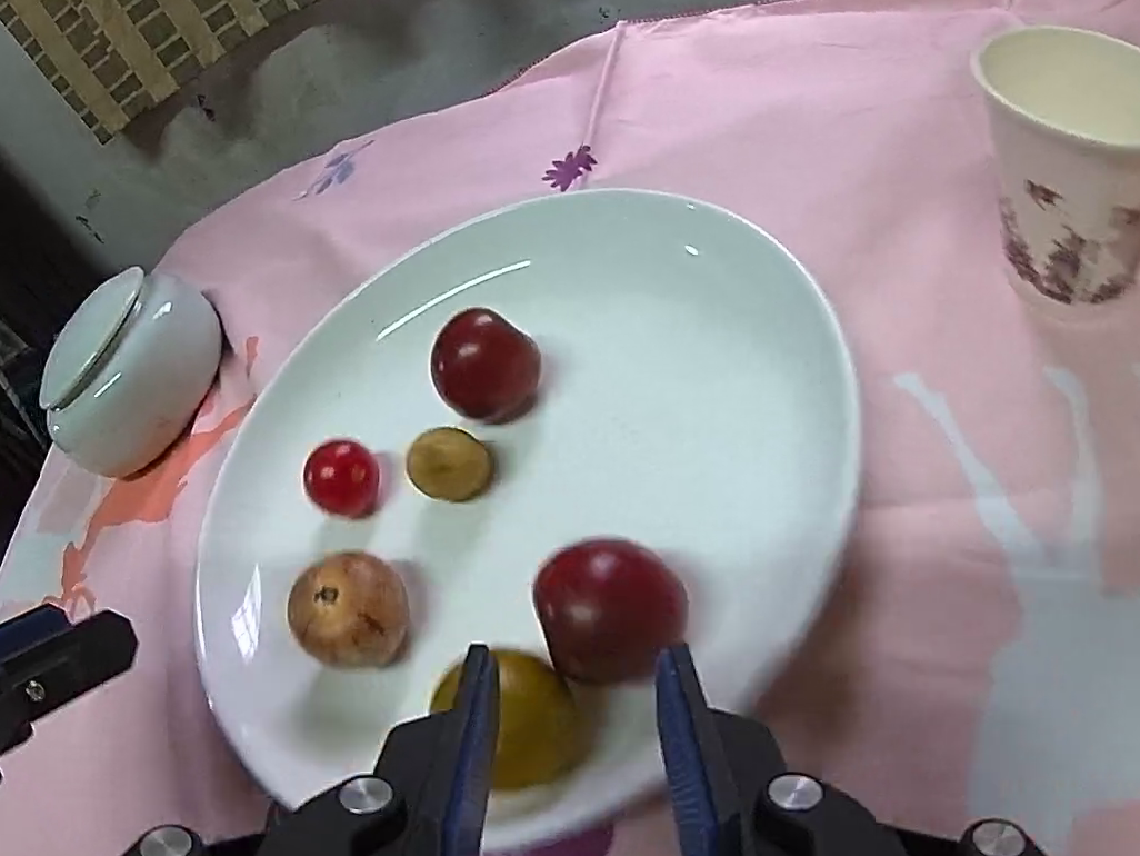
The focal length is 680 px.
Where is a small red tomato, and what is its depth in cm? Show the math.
Pixel: (341, 478)
Opposite edges: (342, 439), (342, 517)
Span in pixels = 517 - 439 = 78 px
Physical span ≈ 3.0 cm
Depth = focal length × physical span / span in pixels = 680 × 3.0 / 78 = 26.2 cm
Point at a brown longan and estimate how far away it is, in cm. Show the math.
Pixel: (449, 463)
Opposite edges: (406, 465), (496, 465)
Span in pixels = 496 - 406 = 90 px
Physical span ≈ 3.2 cm
Depth = focal length × physical span / span in pixels = 680 × 3.2 / 90 = 24.2 cm
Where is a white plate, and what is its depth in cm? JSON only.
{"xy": [759, 321], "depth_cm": 21.8}
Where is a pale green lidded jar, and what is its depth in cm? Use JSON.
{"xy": [130, 372], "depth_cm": 32.7}
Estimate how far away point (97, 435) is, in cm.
33.4
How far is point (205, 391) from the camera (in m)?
0.372
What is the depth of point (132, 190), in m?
0.999
